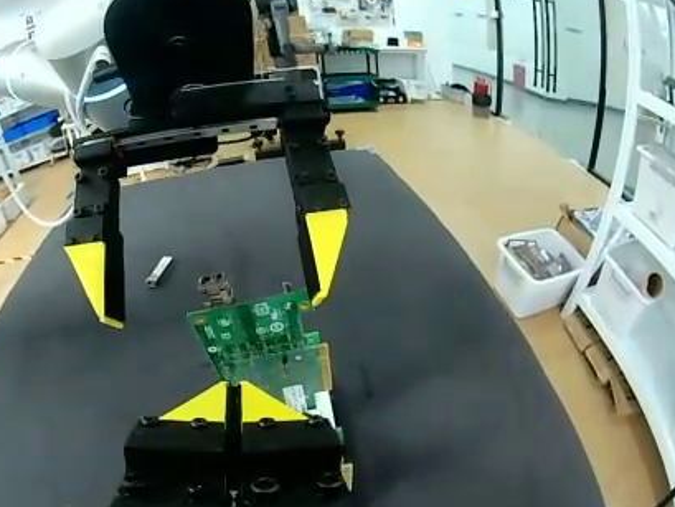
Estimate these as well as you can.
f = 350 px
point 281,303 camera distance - 17 cm
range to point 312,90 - 17 cm
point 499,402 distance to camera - 27 cm
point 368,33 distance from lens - 369 cm
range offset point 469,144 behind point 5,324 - 256 cm
